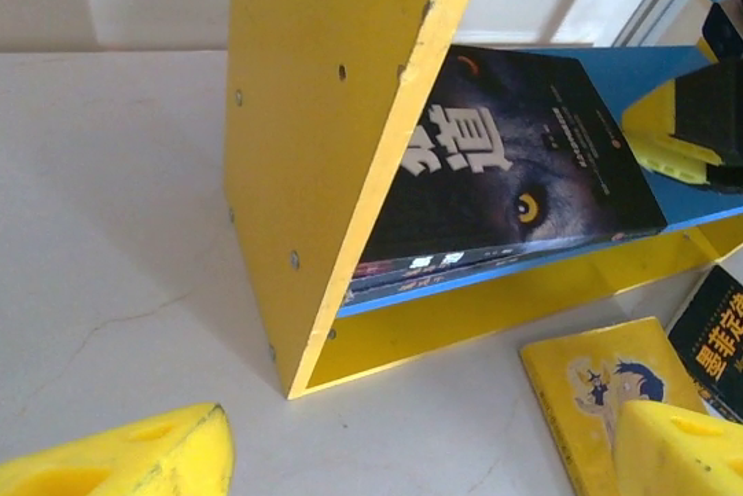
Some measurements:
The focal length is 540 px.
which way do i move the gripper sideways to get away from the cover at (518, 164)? left
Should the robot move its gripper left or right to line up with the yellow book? right
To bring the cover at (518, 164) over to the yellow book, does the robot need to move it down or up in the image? down
